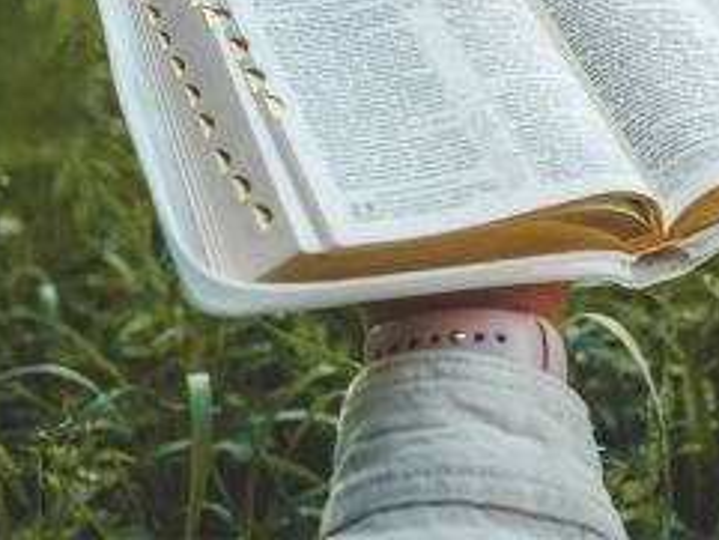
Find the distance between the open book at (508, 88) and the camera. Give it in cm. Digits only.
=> 74.9
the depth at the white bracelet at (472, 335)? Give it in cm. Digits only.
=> 69.5
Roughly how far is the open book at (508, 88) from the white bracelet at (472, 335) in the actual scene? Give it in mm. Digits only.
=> 92
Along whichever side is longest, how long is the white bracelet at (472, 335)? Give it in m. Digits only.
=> 0.058
